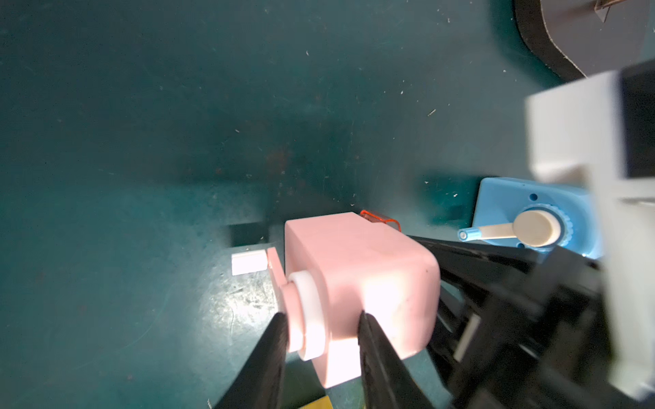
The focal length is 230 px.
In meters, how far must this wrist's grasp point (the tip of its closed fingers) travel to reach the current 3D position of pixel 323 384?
0.02

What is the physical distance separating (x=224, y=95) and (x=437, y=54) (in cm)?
15.8

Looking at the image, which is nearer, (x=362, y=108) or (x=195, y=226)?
(x=195, y=226)

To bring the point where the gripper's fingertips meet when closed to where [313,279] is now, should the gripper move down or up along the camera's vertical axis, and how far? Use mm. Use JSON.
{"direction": "up", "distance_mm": 19}

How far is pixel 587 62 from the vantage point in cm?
22.1

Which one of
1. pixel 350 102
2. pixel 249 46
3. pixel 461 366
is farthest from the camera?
pixel 350 102

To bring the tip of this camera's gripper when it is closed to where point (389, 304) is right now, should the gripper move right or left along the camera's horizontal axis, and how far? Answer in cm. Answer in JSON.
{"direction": "right", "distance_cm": 2.7}

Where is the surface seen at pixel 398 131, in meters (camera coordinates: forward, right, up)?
(0.175, 0.057, 0.050)

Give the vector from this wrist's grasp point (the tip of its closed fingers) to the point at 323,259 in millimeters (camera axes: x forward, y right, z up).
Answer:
(3, 0, 27)

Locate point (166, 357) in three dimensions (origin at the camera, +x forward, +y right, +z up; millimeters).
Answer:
(142, -98, -92)

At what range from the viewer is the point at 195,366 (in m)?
0.15

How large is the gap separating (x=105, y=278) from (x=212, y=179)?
0.07m

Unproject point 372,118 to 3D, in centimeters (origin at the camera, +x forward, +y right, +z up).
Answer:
(16.4, 3.4, 5.5)

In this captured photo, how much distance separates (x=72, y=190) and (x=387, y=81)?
19.1cm

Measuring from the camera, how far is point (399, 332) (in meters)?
0.10

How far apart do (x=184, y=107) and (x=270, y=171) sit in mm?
55

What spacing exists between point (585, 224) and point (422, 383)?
0.21 meters

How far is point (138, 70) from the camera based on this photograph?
0.364ft

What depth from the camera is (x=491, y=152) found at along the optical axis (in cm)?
22.1

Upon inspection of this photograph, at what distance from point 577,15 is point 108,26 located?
0.35 m

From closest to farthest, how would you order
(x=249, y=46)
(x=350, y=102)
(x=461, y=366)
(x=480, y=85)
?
1. (x=461, y=366)
2. (x=249, y=46)
3. (x=350, y=102)
4. (x=480, y=85)

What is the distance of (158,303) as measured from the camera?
0.443 ft

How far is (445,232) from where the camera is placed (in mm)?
218

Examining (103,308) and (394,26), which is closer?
(103,308)

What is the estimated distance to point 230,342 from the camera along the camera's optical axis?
15.7 cm

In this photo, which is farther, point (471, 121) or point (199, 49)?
point (471, 121)

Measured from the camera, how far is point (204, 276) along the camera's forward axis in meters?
0.14
